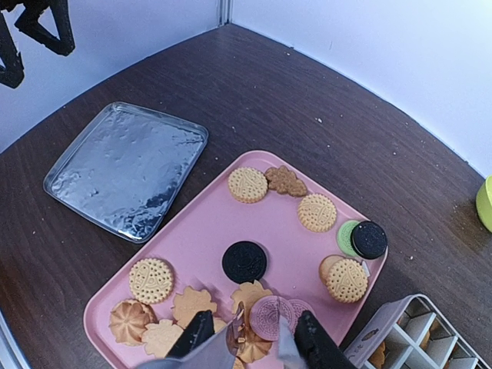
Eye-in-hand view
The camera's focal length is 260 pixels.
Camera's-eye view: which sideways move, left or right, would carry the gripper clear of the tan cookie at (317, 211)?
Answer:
left
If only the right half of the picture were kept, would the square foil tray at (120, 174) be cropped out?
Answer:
yes
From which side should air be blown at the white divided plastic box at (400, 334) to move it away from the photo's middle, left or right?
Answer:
left
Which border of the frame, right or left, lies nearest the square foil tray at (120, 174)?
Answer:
left
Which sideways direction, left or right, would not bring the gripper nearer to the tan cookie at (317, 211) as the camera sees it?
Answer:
left
